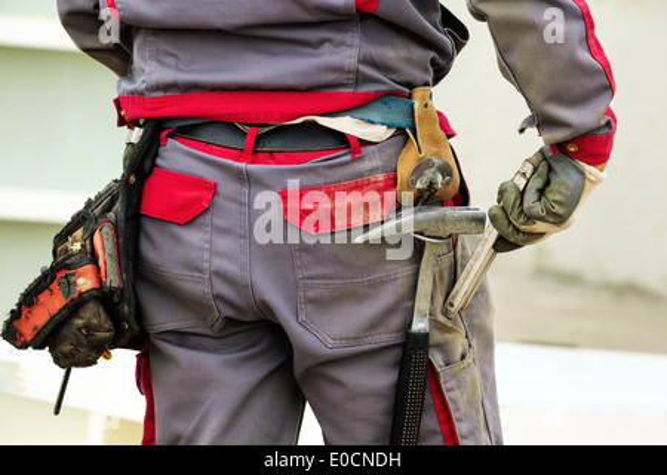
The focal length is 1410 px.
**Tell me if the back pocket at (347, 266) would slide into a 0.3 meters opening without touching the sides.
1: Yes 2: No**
1

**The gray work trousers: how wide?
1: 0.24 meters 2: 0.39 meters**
2

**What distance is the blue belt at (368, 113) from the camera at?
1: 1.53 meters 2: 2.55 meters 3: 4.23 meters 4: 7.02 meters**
1

